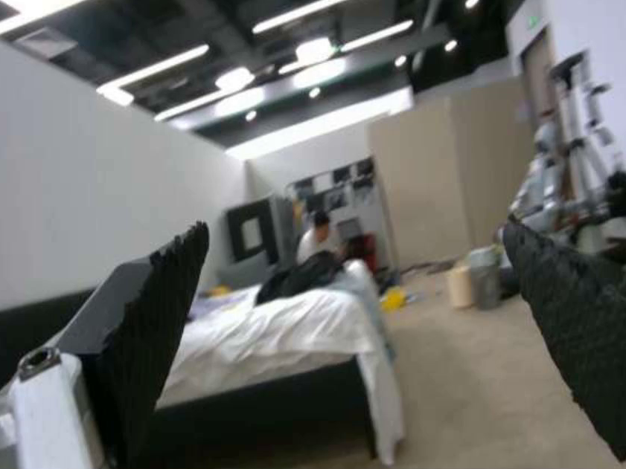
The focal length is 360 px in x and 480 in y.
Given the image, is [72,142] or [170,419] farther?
[72,142]

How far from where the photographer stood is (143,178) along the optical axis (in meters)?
3.735

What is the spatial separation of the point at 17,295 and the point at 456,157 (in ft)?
17.207

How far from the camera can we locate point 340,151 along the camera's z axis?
6227 millimetres

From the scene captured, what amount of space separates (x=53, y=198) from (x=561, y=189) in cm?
412.9

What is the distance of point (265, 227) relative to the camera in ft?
17.589

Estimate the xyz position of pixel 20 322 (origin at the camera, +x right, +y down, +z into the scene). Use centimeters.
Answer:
(-170.3, 38.6, 217.7)

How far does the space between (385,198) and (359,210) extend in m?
0.557

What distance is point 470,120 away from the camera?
545.9 centimetres

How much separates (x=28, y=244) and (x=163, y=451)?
1.500 metres

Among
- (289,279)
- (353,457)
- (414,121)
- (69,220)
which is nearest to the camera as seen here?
(353,457)

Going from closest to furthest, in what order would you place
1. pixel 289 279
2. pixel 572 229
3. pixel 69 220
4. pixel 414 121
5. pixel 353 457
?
pixel 353 457, pixel 289 279, pixel 69 220, pixel 572 229, pixel 414 121

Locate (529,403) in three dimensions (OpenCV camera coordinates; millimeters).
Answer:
(956, 562, 1542)

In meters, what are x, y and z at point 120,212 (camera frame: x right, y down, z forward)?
(-1.718, -0.145, 3.320)

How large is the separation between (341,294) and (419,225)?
4160 millimetres

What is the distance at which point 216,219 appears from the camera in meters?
5.248

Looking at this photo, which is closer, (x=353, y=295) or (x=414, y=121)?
(x=353, y=295)

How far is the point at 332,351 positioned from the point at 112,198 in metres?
2.590

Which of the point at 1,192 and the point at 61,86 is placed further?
the point at 61,86

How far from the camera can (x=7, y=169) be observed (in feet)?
7.772

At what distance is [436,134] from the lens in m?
5.493

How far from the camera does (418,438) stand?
1.557m

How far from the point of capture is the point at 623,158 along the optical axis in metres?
3.296
